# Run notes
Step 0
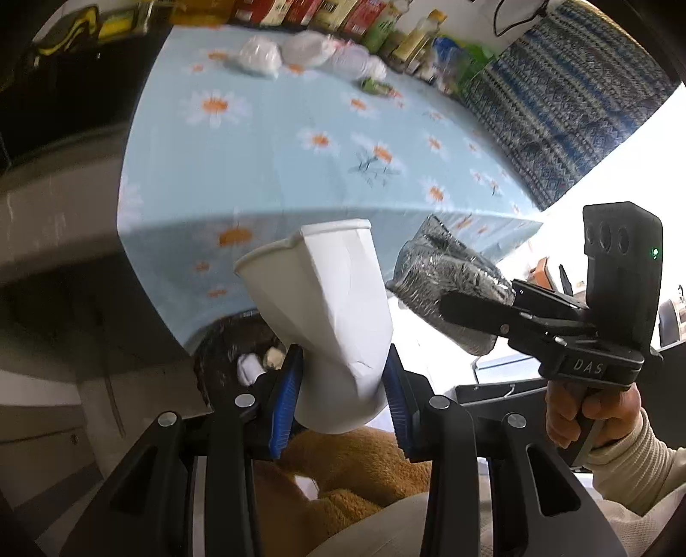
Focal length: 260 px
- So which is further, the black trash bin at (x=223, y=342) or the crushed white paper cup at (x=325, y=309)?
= black trash bin
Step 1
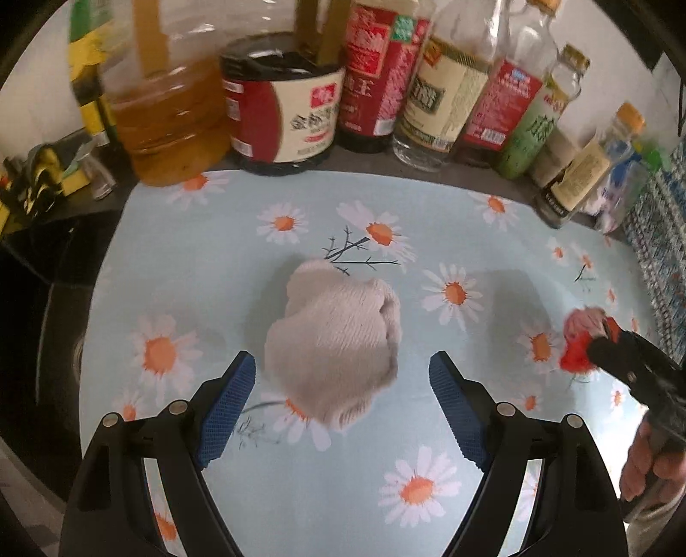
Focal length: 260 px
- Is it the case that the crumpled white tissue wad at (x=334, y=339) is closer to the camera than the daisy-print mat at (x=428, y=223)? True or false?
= True
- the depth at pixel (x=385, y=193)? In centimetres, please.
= 22.3
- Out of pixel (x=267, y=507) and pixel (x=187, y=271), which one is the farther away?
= pixel (x=187, y=271)
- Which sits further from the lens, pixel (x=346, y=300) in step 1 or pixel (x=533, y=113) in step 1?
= pixel (x=533, y=113) in step 1
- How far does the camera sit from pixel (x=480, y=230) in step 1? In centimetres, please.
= 22.4
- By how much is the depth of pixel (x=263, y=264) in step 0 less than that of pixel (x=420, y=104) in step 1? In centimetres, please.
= 8.4
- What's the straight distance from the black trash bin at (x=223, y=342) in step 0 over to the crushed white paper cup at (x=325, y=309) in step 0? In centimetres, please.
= 42.0
